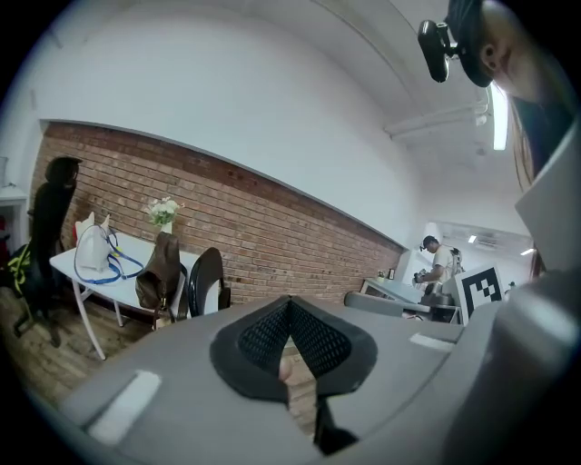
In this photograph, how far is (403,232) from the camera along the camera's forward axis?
191.4 centimetres

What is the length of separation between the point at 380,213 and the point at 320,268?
1003 mm

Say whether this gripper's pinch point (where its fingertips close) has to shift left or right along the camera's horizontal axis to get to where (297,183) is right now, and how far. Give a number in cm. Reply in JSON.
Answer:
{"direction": "right", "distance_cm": 4.4}

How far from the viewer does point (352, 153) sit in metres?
1.151

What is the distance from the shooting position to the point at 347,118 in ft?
3.509

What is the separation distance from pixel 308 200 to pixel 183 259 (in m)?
1.033

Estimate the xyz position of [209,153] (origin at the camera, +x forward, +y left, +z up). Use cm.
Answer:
(70.2, 49.1, 46.0)

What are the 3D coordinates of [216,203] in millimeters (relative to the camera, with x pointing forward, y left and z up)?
(863, 502, 175)

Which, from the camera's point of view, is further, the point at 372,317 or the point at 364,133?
the point at 364,133

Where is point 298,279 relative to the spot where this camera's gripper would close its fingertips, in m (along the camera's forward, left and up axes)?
(1.150, -0.070, -0.423)

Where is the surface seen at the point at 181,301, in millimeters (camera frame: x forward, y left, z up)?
(386, 394, -260)

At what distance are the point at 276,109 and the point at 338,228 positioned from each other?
1.195 meters

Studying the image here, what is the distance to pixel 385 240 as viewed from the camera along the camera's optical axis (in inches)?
75.48

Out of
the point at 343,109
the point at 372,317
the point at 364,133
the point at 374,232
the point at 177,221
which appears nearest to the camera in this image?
the point at 372,317

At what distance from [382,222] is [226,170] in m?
1.769

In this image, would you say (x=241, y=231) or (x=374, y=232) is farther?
(x=374, y=232)

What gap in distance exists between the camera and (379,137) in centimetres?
131.8

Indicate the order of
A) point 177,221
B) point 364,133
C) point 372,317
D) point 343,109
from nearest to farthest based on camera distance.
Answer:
1. point 372,317
2. point 177,221
3. point 343,109
4. point 364,133

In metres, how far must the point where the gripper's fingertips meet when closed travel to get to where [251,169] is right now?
0.874

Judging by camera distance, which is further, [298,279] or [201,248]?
[298,279]

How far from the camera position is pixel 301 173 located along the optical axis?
3.137 feet

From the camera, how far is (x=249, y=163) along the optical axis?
789 mm

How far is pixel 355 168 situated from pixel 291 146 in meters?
0.691

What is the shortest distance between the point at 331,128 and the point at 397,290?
2087 millimetres

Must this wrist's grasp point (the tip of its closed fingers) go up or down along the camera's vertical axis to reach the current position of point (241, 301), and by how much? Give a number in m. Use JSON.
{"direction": "down", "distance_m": 0.561}

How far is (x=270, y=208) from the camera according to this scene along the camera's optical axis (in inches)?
40.87

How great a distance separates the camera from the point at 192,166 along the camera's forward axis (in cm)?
75.0
